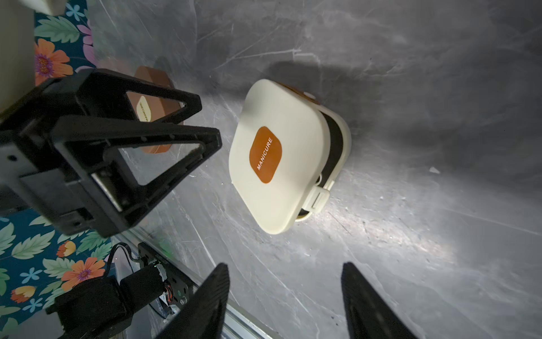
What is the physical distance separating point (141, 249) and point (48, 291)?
390 millimetres

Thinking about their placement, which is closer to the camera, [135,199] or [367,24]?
[135,199]

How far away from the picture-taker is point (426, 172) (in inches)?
5.51

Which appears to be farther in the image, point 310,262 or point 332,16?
point 310,262

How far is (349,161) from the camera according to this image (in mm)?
168

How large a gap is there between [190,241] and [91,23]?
19.83 inches

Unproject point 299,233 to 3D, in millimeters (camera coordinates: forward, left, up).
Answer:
(207, -26, -67)

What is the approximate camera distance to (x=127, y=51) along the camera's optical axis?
35.4 centimetres

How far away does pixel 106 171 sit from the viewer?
104mm

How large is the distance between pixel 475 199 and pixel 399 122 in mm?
69

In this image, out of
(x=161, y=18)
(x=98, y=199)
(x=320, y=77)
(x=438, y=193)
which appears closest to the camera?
(x=98, y=199)

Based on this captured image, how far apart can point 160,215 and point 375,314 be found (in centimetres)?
41.4

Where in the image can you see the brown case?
(157, 107)

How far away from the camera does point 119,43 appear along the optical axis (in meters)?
0.37

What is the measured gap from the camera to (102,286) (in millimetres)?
327

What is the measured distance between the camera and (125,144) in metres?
0.12

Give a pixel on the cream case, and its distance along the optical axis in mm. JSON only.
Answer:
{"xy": [281, 158], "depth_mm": 143}

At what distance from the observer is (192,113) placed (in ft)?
0.62

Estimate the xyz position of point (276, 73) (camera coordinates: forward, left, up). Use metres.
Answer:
(0.193, -0.001, 0.088)
